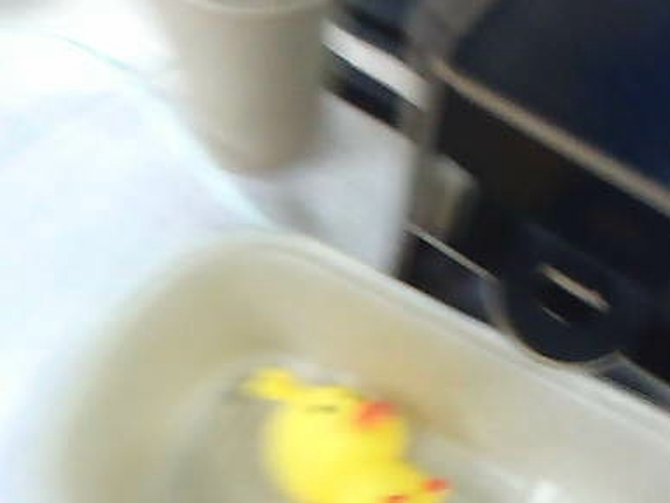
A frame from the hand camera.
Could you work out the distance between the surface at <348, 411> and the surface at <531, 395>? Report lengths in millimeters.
50
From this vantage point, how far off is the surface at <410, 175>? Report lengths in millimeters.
217
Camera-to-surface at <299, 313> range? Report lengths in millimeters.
238
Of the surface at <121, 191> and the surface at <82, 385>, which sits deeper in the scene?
surface at <121, 191>
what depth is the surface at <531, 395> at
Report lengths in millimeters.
215
